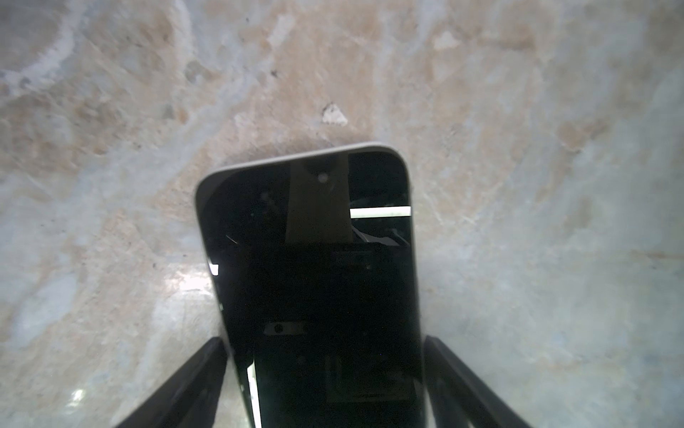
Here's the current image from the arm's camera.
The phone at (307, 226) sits 0.047 m from the gripper's fingertips.
